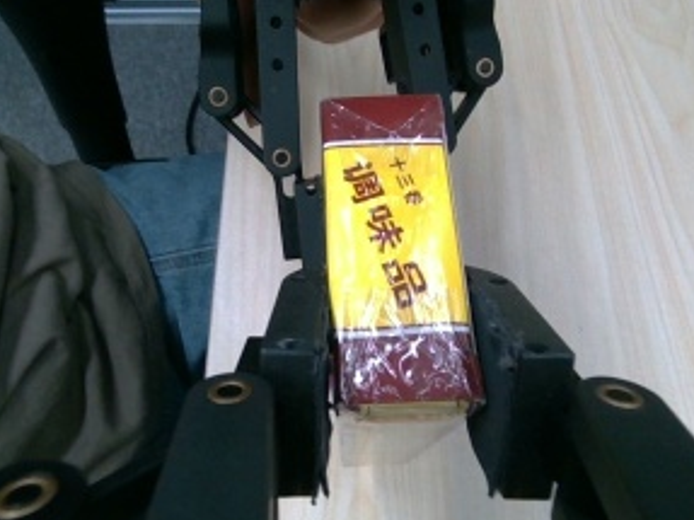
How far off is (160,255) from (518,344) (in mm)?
319

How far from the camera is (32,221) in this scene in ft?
0.99

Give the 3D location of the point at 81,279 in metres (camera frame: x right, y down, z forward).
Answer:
(-0.158, 0.012, 0.309)

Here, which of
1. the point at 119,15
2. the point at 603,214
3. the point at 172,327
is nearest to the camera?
the point at 603,214

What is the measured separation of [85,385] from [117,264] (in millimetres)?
81

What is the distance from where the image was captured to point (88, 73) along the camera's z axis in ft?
1.39

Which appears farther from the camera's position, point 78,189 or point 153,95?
point 153,95

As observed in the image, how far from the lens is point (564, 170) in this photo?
0.894ft

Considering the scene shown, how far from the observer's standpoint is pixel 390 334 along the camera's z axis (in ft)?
0.28

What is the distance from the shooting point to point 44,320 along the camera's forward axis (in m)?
0.28

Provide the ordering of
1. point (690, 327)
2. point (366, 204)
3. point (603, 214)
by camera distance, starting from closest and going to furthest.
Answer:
point (366, 204), point (690, 327), point (603, 214)

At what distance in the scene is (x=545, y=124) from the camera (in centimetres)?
28.4

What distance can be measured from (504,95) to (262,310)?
0.18 metres

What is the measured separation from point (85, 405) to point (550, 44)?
33.8cm

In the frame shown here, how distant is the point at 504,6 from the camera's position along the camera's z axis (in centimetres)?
31.7

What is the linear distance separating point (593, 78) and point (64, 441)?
0.35 metres

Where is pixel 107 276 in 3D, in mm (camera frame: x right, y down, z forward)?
(-150, 11, 327)

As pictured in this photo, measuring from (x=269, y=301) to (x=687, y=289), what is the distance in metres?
0.20

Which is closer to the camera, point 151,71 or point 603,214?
point 603,214

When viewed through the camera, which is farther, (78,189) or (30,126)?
(30,126)

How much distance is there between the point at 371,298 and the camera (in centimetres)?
8.7

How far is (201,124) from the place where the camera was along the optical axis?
1.06 metres

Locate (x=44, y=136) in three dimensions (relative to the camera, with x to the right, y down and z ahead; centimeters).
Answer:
(-63.0, -25.7, 108.5)
